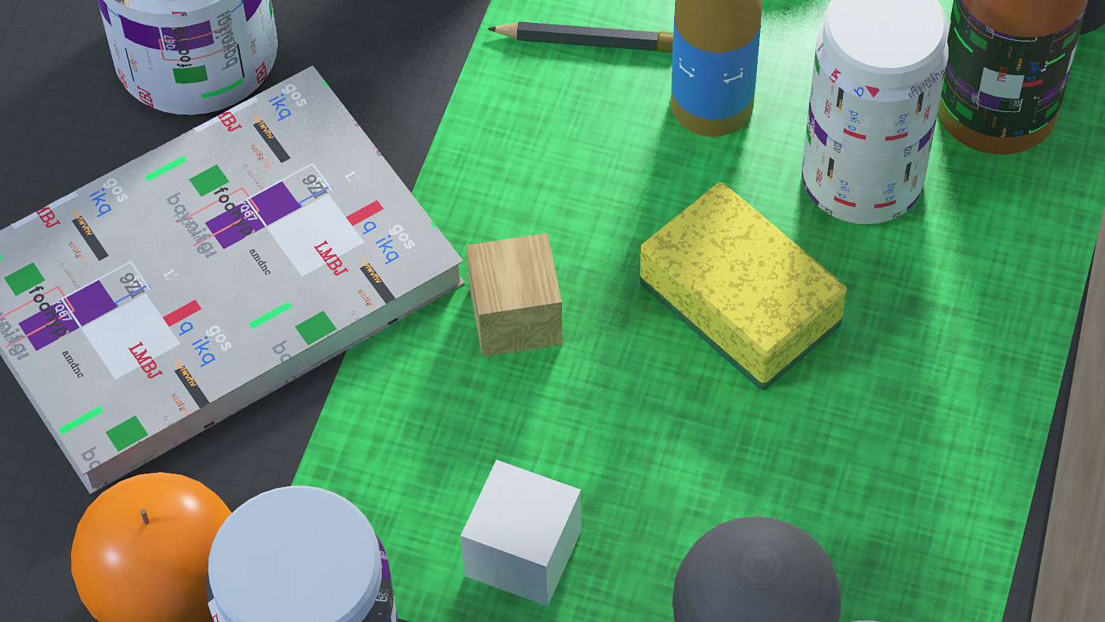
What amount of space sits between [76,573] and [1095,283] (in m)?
1.265

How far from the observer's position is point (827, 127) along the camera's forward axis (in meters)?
1.248

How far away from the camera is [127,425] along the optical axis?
1.228m

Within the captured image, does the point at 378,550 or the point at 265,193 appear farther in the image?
the point at 265,193

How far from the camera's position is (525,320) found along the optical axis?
1.247 m

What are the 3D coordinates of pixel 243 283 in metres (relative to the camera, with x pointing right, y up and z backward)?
(-0.148, 0.013, -1.268)

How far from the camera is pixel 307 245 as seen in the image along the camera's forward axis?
127.9 cm

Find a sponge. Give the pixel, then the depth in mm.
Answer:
(742, 285), 1248 mm

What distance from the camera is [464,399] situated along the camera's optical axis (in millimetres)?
1257

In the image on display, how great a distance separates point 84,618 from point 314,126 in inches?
10.85

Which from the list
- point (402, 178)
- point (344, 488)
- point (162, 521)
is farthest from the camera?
point (402, 178)

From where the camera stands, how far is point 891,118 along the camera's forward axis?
1.223 meters

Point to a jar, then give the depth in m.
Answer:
(874, 106), 1.215 m

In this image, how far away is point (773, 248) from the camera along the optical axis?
1258 mm

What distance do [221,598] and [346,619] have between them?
2.01 inches

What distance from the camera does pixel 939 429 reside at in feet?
4.084

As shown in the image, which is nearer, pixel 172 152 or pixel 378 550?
pixel 378 550

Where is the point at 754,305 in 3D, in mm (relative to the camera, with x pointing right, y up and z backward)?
(95, 2, -1242)

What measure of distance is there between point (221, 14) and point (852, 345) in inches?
13.57
